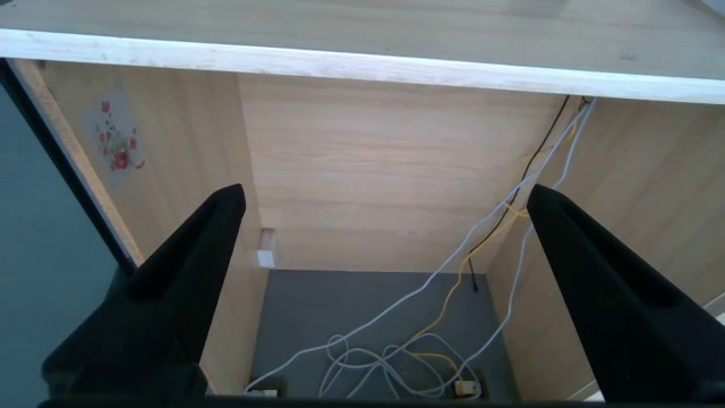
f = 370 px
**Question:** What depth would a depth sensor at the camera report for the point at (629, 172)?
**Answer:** ~66.3 centimetres

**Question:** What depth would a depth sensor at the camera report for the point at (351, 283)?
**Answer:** ~114.9 centimetres

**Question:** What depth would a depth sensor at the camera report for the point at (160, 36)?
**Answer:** ~22.3 centimetres

